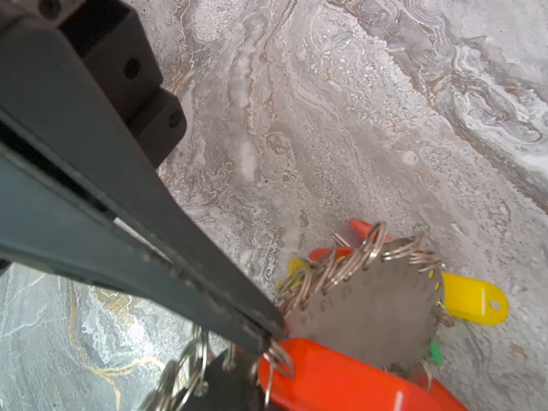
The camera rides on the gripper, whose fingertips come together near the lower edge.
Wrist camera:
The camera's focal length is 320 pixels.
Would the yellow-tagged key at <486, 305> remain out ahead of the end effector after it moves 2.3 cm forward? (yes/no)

Yes

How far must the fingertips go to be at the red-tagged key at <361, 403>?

3.3 cm

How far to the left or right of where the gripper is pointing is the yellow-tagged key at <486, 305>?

Right 10.8 cm

